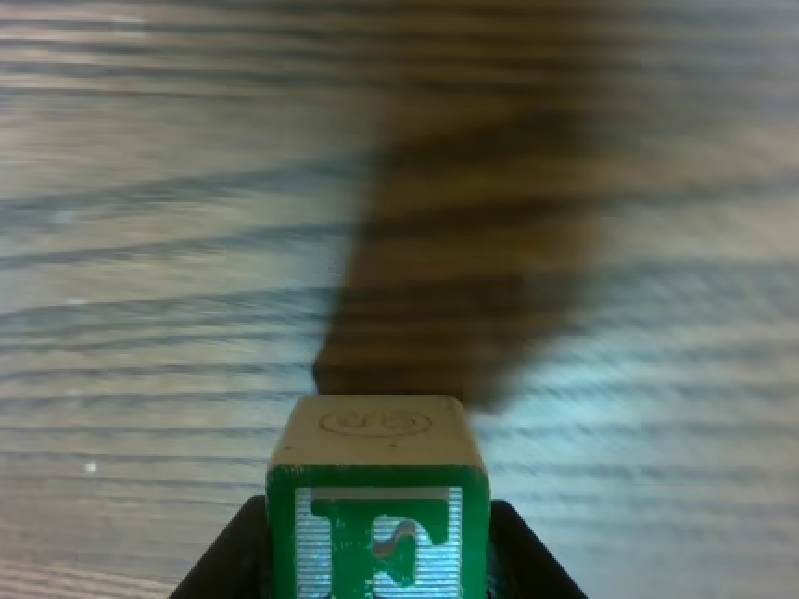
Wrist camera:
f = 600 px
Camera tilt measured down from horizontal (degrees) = 60
